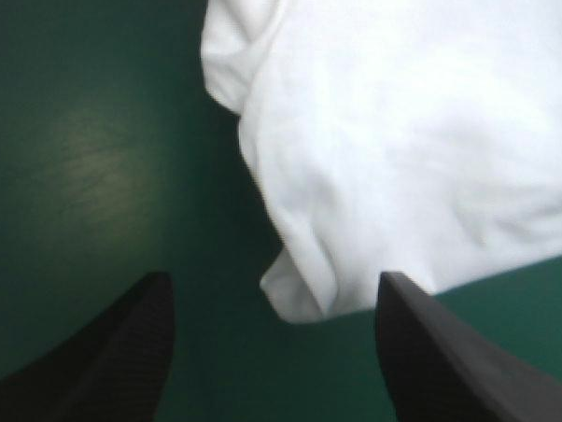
Prompt: Measure the straight-line distance from the point at (20,111) to the point at (314,74).
[a] 1.7 cm [b] 3.0 cm [c] 9.5 cm [d] 5.3 cm
Response: [c]

Prompt: Measure the straight-line distance from the point at (524,78) to the point at (4,42).
[a] 40.2 cm [b] 16.1 cm [c] 25.4 cm
Response: [b]

Prompt: Measure the straight-line distance from the point at (456,306) to the point at (163,221).
[a] 6.5 cm [b] 4.0 cm [c] 17.1 cm [d] 10.5 cm
Response: [d]

Prompt: Where along the depth axis is the point at (524,78), counting from the camera?
[a] 7.8 cm [b] 25.8 cm [c] 14.2 cm
Response: [c]

